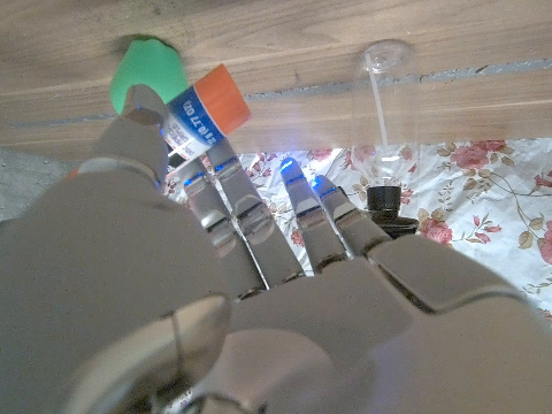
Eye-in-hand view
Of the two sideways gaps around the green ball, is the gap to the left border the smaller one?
yes
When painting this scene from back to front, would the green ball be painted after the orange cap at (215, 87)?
no
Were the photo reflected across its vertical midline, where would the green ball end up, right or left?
right
